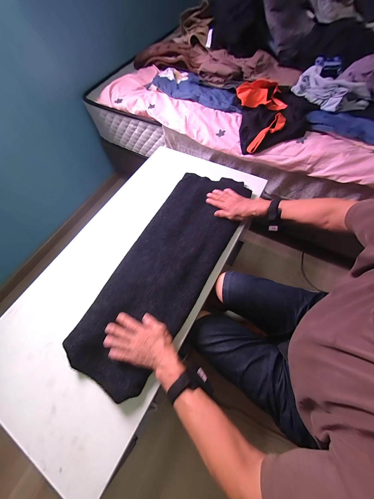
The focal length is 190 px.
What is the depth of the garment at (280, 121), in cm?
68.7
